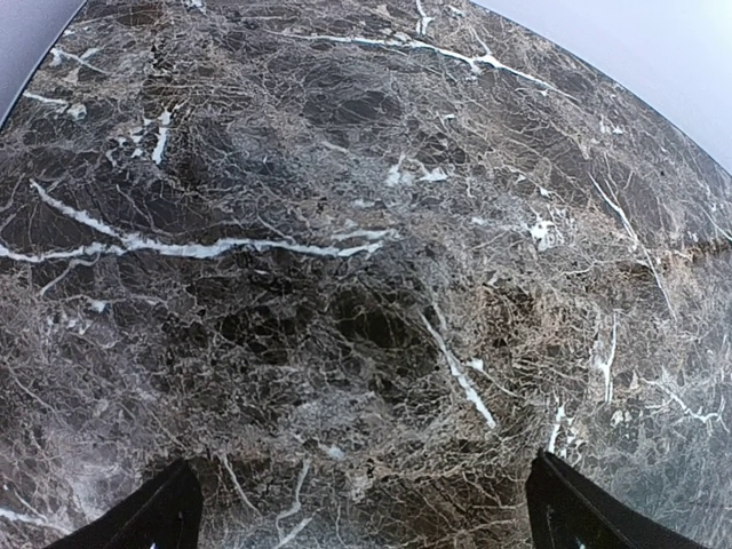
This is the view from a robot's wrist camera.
**Question:** distance from the spot at pixel 272,183 to the spot at pixel 132,337? In centimetres, please. Number only.
**Answer:** 11.8

**Question:** Looking at this photo, what's the depth of the spot at pixel 272,183? In centimetres, please. Number only.
**Answer:** 22.2

**Question:** Which of the spot at pixel 440,57 and the spot at pixel 132,337 is at the greater distance from the camera?
**Answer:** spot at pixel 440,57

**Question:** How far back from the lens is the spot at pixel 53,375? In centimetres, please. Number only.
**Answer:** 16.6

**Question:** What's the depth of the spot at pixel 237,525 in this frame? In centimetres, please. Number only.
**Answer:** 17.3

**Question:** At what distance from the camera does the spot at pixel 326,141 appear? In centimetres, please. Number only.
**Answer:** 23.7

